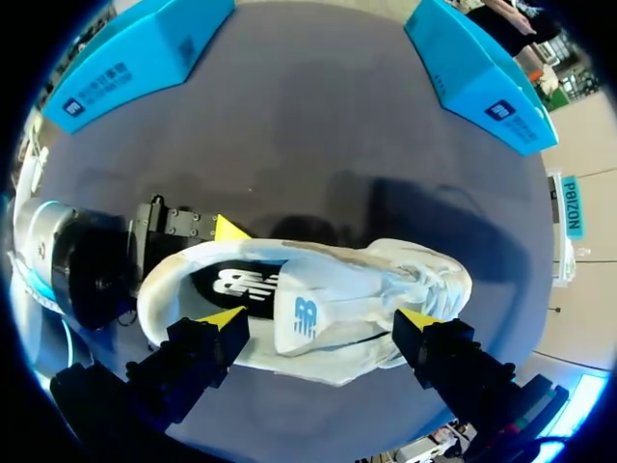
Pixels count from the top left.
(1) Tell me the distance from the camera to the insole seen at x=236, y=285. In m, please. Number only.
Solution: 0.147
(2) Tell me the depth offset from the tongue seen at x=302, y=314 to the spot at x=200, y=198. In m, please. Number only.
Solution: 0.073
(3) From this vantage point, how far off is the spot at x=183, y=246? In m, please. Number only.
Solution: 0.136
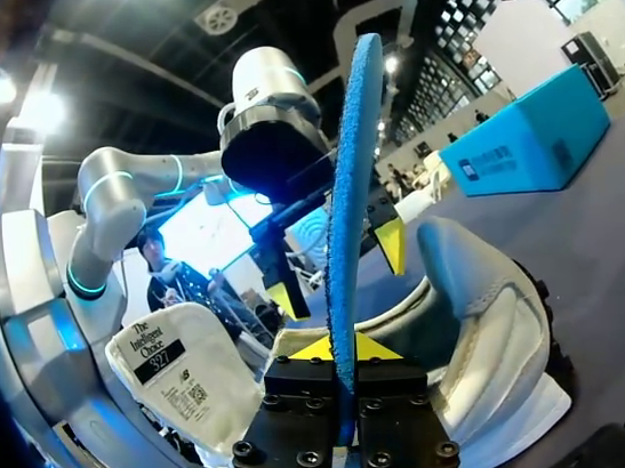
(4) Tell me the distance from the camera to the blue-edged insole seen at x=349, y=193. In m, please. Number only.
Solution: 0.068
(5) Tell me the depth offset from the spot at x=497, y=90 to the spot at x=419, y=128. In m, please. Number only.
Solution: 2.408
(6) From this vantage point, how far off is the spot at x=245, y=297? In m, please. Number only.
Solution: 3.496
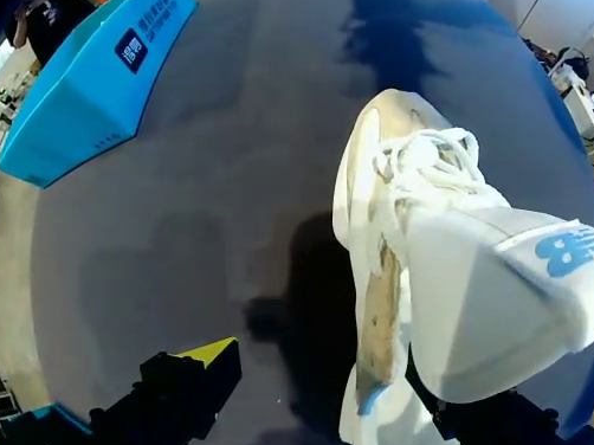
(7) Tell me the distance from the camera to the spot at x=307, y=337. In m, please. Number only.
Solution: 0.177
(8) From this vantage point, how far off is the spot at x=136, y=120? In m, please. Number only.
Solution: 0.254
